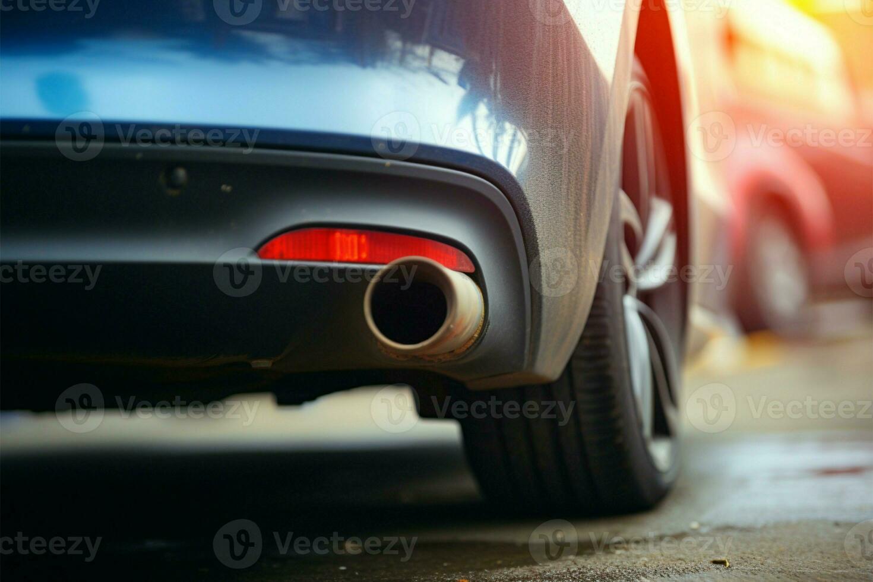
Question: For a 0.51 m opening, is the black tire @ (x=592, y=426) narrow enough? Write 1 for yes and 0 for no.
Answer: 1

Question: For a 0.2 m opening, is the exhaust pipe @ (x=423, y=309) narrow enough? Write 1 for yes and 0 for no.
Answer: 1

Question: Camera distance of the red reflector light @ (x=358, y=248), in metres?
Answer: In this image, the depth of the red reflector light @ (x=358, y=248) is roughly 1.583 m.

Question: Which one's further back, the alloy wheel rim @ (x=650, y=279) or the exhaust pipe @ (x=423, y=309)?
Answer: Of the two, the alloy wheel rim @ (x=650, y=279) and the exhaust pipe @ (x=423, y=309), the farther is the alloy wheel rim.

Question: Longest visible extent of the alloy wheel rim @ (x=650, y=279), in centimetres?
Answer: In real life, the alloy wheel rim @ (x=650, y=279) is about 52.9 cm long.

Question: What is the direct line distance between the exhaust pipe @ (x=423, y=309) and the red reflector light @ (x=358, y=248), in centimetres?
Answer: The actual distance between the exhaust pipe @ (x=423, y=309) and the red reflector light @ (x=358, y=248) is close to 9.0 cm.

